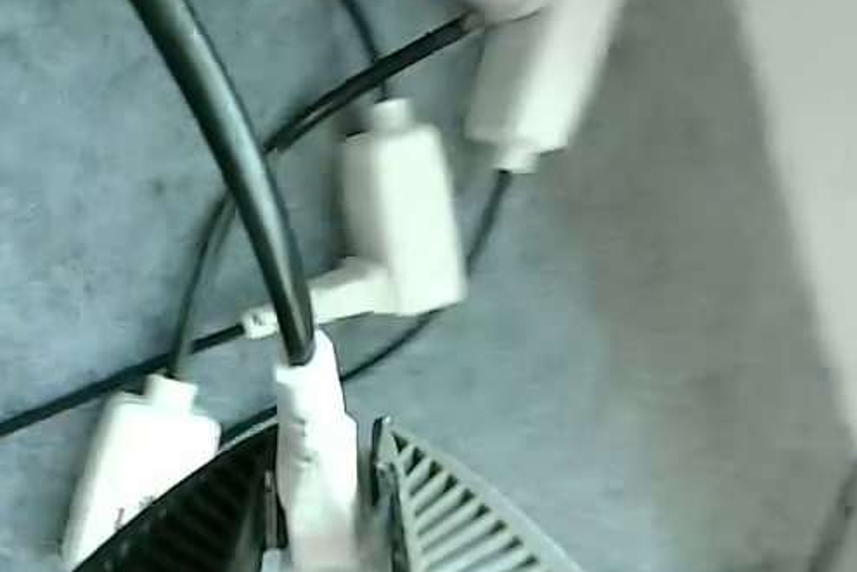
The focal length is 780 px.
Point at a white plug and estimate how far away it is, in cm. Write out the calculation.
Position in the image: (319, 507)
Edge pixels: (276, 467), (357, 462)
Span in the image = √((357 − 276)² + (467 − 462)²) = 81 px
Real span ≈ 1.2 cm
Distance from the camera = focal length × real span / span in the image = 780 × 1.2 / 81 = 11.6 cm
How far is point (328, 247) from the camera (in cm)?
23.5
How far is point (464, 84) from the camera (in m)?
0.244
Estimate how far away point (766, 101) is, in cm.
29.5
